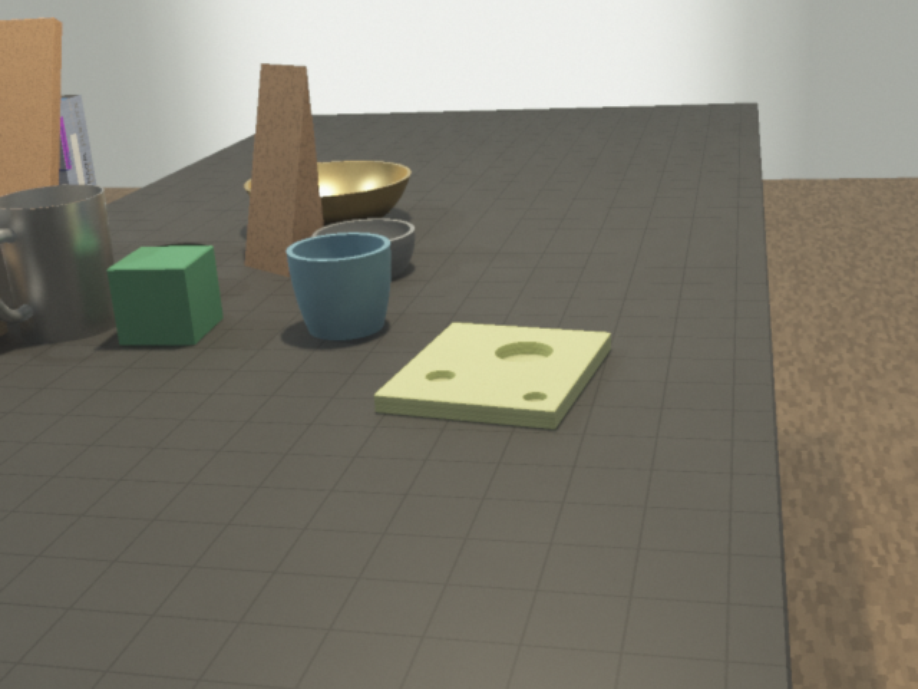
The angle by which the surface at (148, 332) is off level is 90 deg.
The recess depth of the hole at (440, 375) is 0.5 centimeters.
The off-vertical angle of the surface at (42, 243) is 1 deg.
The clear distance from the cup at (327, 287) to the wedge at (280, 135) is 12.0 centimeters.
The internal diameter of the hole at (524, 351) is 3.8 centimeters.
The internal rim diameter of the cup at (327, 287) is 6.6 centimeters.
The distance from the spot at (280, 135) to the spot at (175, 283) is 21.5 centimeters.
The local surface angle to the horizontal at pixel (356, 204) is 63 deg.
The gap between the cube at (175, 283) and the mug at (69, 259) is 2.0 centimeters.
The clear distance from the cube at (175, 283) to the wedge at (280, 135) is 10.9 centimeters.
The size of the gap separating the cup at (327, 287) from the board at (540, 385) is 5.5 centimeters.
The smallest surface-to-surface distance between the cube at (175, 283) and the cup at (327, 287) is 6.5 centimeters.
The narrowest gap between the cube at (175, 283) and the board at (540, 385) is 17.8 centimeters.
